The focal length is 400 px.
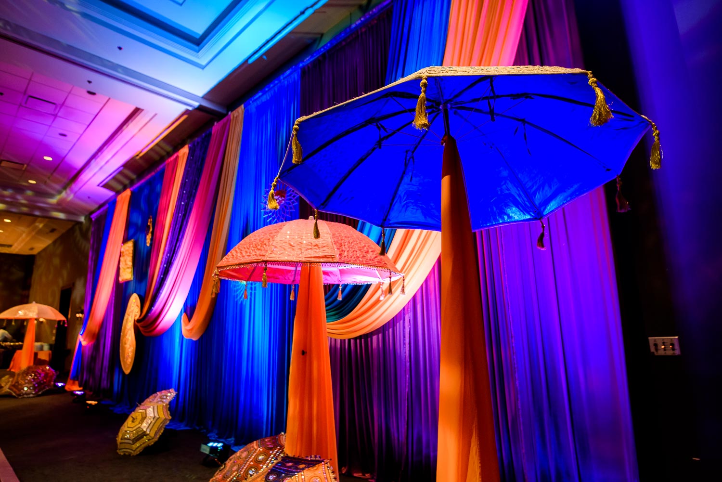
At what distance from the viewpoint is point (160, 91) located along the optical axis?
209 inches

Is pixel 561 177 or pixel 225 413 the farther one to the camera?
pixel 225 413

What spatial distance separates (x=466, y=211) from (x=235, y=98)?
525 cm

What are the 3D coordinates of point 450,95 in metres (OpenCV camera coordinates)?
(0.31, -0.50, 1.37)

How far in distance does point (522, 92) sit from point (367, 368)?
2.44 m

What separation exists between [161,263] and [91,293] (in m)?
4.79

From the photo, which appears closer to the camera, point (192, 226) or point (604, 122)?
point (604, 122)

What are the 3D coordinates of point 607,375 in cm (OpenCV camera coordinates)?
(123, 67, 201)

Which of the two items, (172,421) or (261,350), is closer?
(261,350)

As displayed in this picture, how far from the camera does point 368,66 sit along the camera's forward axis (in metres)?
3.59

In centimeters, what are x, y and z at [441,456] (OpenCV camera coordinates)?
(23, 63, 118)

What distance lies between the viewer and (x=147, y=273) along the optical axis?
23.1 ft

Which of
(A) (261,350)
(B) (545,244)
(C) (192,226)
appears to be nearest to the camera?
(B) (545,244)

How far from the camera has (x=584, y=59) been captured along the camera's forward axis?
2305 mm

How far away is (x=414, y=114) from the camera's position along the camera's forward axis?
4.99ft

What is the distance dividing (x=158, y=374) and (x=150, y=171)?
3885mm

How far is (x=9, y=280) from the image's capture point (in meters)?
15.4

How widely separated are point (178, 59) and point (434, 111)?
4.42 m

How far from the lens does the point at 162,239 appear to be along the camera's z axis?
600 centimetres

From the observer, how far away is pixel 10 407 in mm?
6375

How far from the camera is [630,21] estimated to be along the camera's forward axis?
2201 mm

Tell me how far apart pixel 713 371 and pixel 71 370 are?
11574 mm

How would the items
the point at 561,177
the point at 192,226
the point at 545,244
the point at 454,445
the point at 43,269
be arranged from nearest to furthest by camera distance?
the point at 454,445 → the point at 561,177 → the point at 545,244 → the point at 192,226 → the point at 43,269
